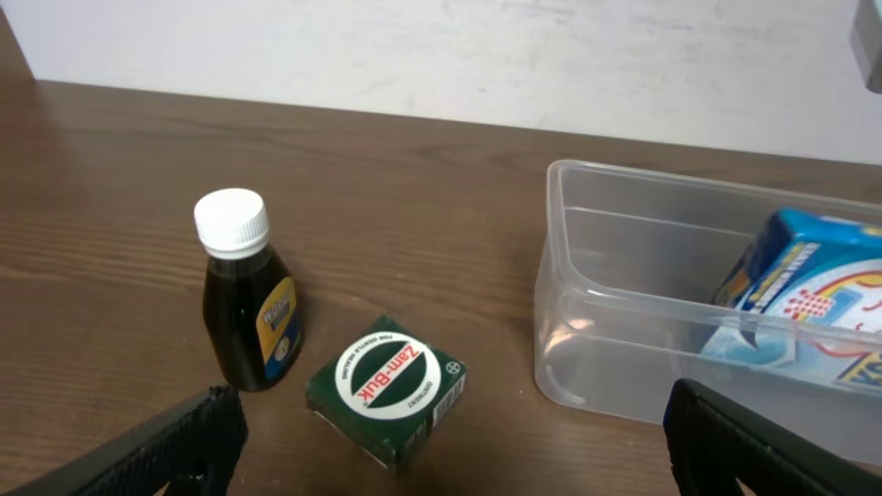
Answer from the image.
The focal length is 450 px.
> Relative to the fingertips, is the bottle at [250, 296] or the container at [653, 232] nearer?
bottle
> Would a 70 mm advance of the TCP along its approach vector fall short of the green Zam-Buk box at [383, 391]?
Yes.
> From the wrist camera view, how far is the white cap at [230, 211] from the fingertips? (Unit: millimeters) Just the number.
151
